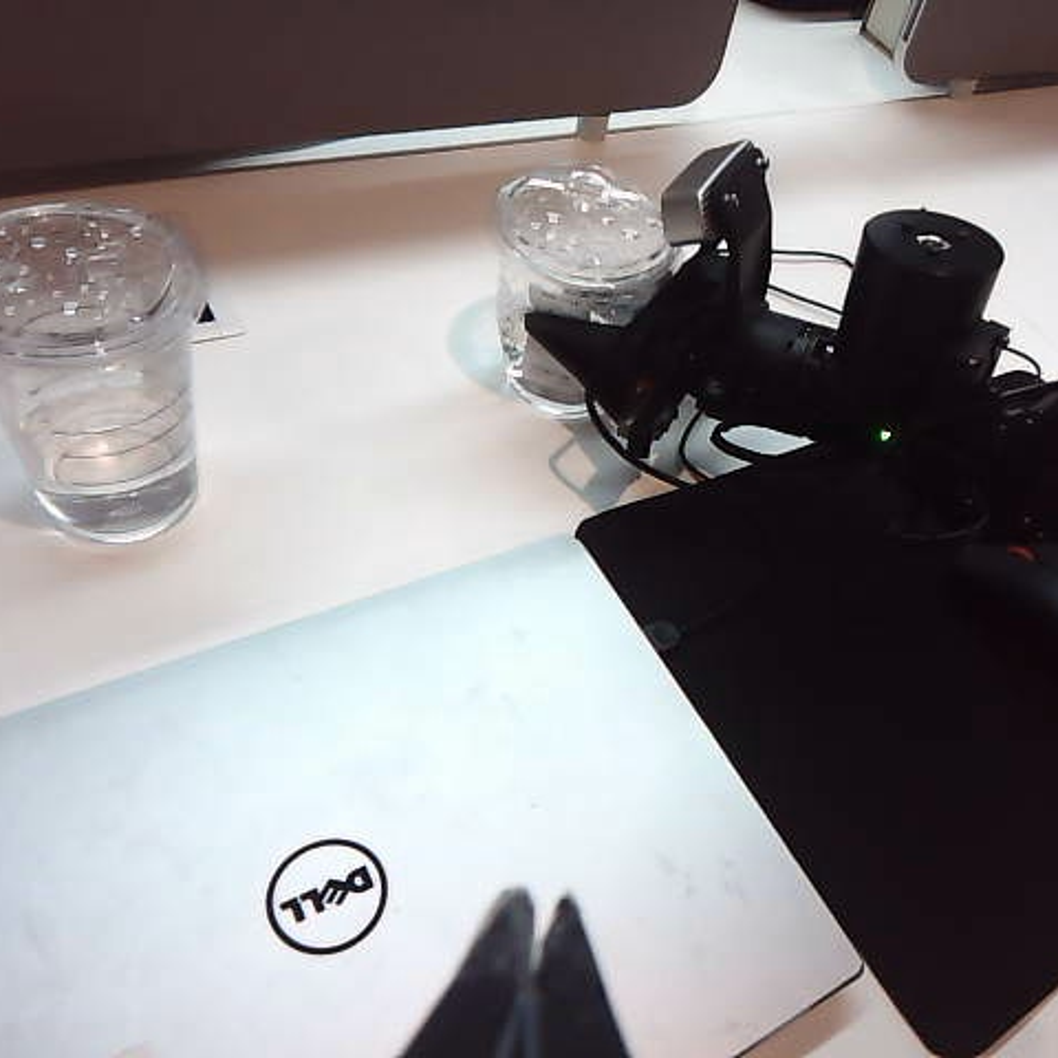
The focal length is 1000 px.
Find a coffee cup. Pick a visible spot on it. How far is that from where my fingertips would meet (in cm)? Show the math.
Where the fingertips would meet: pixel (540, 932), depth ~ 9.5 cm
Coffee cup: pixel (565, 276), depth ~ 48.1 cm
Ahead = object depth - fingertip depth = 48.1 - 9.5 = 38.6 cm
Right of the fingertips ~ -2.6 cm
Down from the fingertips ~ -16.1 cm
Total distance = sqrt(ahead**2 + right**2 + down**2) = sqrt(38.6**2 + (-2.6)**2 + (-16.1)**2) = 41.9 cm
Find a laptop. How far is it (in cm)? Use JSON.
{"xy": [355, 838], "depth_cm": 36.7}
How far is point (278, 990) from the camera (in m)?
0.33
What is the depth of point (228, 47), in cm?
57.8
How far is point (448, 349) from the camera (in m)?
0.58
